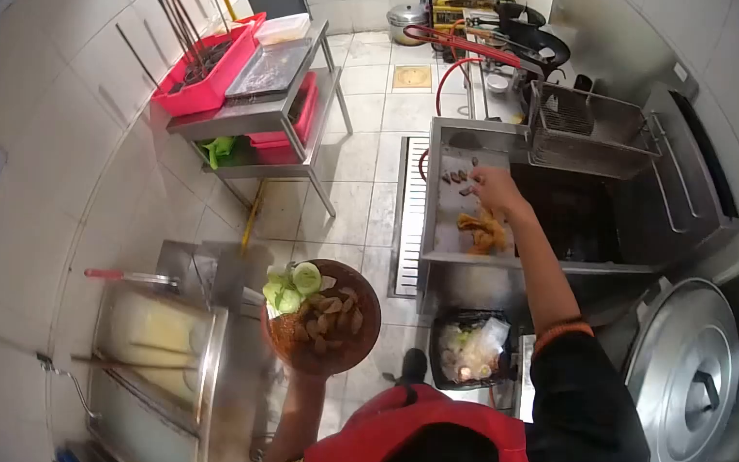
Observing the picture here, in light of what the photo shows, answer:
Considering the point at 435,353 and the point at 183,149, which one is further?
the point at 183,149

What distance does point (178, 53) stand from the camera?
955 millimetres

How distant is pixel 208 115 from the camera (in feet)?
3.348

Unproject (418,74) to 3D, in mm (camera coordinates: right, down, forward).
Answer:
(402, -1280, 2186)

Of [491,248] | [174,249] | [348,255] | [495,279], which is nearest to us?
[491,248]

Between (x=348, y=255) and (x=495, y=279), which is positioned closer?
(x=495, y=279)

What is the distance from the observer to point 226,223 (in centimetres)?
154.2

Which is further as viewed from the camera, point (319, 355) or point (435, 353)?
point (435, 353)

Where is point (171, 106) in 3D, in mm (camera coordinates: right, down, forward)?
(-791, -481, 922)

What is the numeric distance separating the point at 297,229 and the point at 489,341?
118.9 cm

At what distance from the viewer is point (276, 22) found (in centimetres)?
112.9

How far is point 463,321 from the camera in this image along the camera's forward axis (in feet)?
3.259

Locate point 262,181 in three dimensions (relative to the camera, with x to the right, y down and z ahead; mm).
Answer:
(-673, -305, 1771)

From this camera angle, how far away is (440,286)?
3.355 ft

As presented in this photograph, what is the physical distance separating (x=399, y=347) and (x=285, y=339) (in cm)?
104.0

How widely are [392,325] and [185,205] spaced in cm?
114.2

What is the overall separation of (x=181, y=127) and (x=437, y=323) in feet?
4.325

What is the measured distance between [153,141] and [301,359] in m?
1.152

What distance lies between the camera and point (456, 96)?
1.918 metres

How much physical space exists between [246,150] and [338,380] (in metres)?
1.200

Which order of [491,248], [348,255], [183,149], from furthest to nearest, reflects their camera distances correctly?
[348,255] > [183,149] > [491,248]

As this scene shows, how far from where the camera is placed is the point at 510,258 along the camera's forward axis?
56.7 centimetres

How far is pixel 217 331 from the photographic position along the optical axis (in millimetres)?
641
